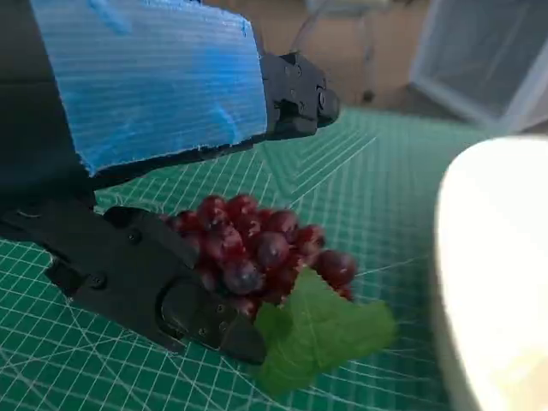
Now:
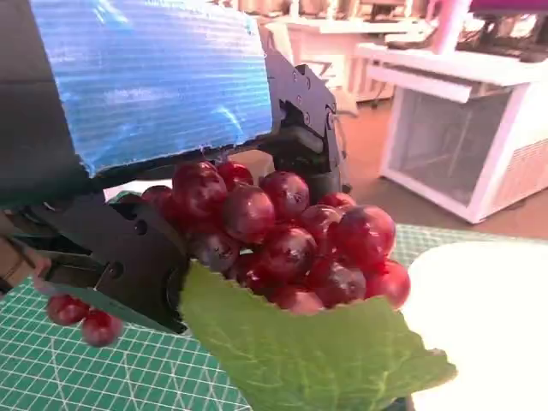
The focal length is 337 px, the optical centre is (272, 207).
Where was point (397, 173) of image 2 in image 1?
[428, 80]
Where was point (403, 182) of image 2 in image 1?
[433, 91]
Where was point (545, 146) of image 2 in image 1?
out of view
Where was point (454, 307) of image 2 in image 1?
[494, 212]
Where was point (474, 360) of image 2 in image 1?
[510, 268]
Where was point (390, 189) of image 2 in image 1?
[417, 98]
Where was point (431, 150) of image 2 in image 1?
[471, 53]
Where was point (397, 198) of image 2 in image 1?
[424, 108]
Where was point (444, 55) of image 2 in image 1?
out of view
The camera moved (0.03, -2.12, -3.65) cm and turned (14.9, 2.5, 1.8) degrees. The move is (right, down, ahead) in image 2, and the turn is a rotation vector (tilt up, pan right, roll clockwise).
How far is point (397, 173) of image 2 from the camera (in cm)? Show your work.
In image 1: (428, 80)
Lens distortion: small
With the camera's turn undone = (428, 80) rotated by (-14.9, -2.5, -1.8) degrees = (399, 170)
Parallax in y = 170 − 173 = -3 px, too small to triangulate
Estimated depth ≈ 212.3 cm
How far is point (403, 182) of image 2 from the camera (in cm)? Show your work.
In image 1: (433, 91)
Lens distortion: small
With the camera's turn undone = (433, 91) rotated by (-14.9, -2.5, -1.8) degrees = (405, 180)
Parallax in x = 405 − 403 = 2 px, too small to triangulate
Estimated depth ≈ 209.5 cm
